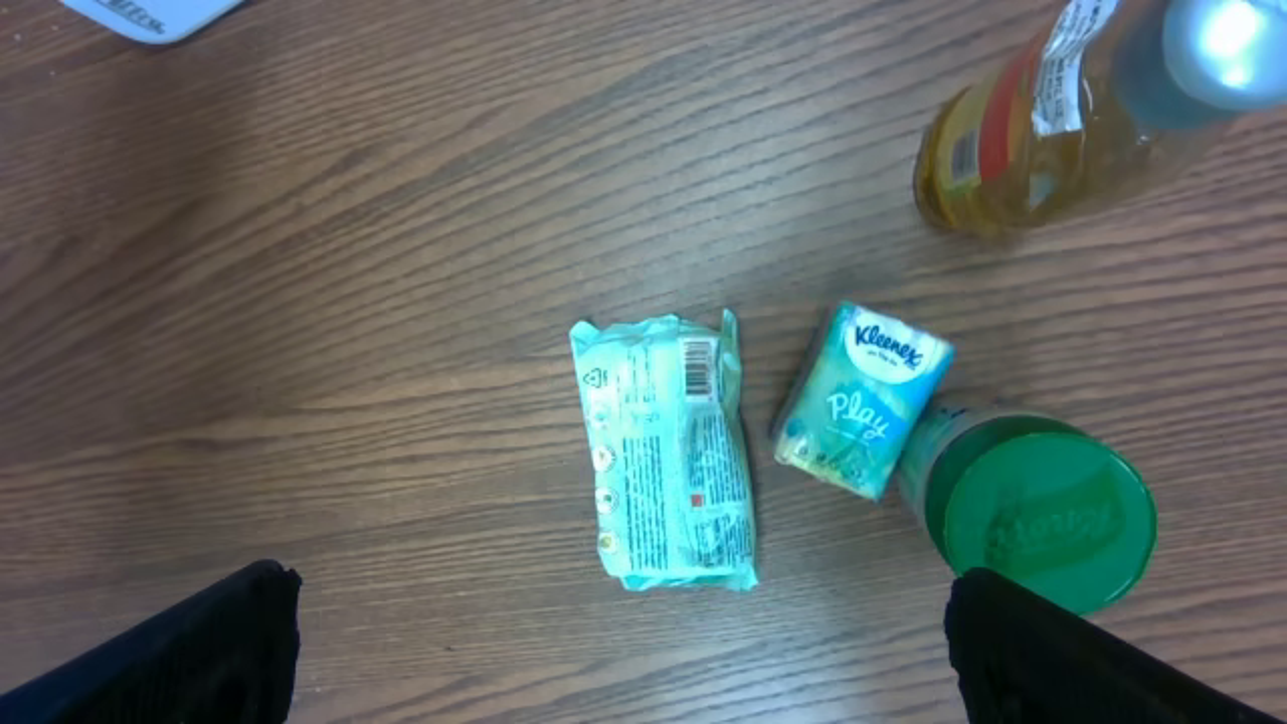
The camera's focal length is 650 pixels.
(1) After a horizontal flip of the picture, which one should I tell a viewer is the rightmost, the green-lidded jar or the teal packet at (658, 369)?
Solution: the teal packet
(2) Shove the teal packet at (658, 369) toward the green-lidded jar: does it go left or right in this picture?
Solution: right
